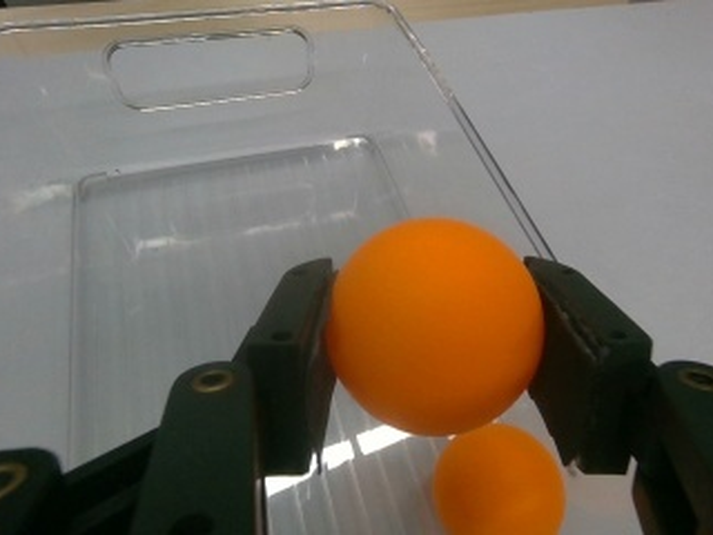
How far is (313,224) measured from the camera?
0.760ft

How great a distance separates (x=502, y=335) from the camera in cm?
6.6

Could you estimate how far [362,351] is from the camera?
0.231 feet

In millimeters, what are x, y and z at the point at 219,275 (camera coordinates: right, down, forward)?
(-59, 3, 213)

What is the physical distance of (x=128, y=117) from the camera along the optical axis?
0.229 metres

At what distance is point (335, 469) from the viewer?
0.172 meters

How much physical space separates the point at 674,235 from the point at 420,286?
0.237 meters

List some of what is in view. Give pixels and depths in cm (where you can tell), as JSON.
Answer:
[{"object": "clear plastic bin", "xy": [21, 224]}, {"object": "orange ball", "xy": [435, 324], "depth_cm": 6.5}]

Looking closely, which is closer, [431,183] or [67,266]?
[67,266]

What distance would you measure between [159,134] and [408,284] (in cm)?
22.4

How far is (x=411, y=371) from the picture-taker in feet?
0.218

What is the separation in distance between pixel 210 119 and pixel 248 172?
0.043m

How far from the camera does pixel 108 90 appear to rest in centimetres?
21.0

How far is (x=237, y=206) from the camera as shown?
0.770ft

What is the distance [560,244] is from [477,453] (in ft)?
0.441

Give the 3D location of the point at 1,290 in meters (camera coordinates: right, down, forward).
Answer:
(-0.145, 0.010, 0.203)

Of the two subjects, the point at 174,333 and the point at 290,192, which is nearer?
the point at 174,333

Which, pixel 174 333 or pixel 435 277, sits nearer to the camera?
pixel 435 277
